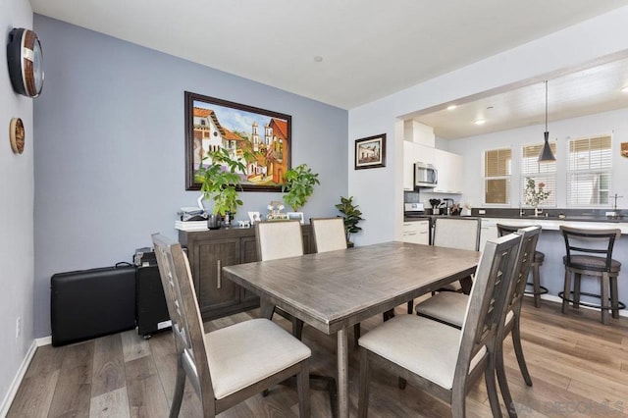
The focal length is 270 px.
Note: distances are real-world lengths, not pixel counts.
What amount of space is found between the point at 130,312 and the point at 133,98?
195cm

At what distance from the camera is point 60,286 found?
206 centimetres

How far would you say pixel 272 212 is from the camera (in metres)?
3.34

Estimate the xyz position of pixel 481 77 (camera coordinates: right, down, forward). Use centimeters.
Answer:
(175, -138, 286)

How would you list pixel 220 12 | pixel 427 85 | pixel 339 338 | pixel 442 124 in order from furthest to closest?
pixel 442 124 → pixel 427 85 → pixel 220 12 → pixel 339 338

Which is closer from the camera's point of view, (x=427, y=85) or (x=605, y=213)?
(x=427, y=85)

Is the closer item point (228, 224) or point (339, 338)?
point (339, 338)

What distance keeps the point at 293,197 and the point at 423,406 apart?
2456 mm

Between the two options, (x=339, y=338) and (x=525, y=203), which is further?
(x=525, y=203)

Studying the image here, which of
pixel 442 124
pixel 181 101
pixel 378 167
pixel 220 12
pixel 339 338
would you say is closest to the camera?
pixel 339 338

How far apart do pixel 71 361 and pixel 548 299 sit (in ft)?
15.2

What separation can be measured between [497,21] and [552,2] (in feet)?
1.14

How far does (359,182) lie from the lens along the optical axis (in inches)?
169

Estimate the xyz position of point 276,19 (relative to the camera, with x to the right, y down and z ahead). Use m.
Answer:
(-0.31, -1.56, 2.23)

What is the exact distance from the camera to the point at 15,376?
5.43 ft

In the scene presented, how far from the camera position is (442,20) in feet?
7.33

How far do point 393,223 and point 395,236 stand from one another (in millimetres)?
191

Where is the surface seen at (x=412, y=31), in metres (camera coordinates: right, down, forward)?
(0.87, -1.56, 2.39)

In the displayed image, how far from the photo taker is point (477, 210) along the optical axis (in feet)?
18.8

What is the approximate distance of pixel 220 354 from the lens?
118 cm

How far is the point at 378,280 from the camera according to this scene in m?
1.46

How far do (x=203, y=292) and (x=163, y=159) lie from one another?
1389mm

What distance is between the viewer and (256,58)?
9.34ft
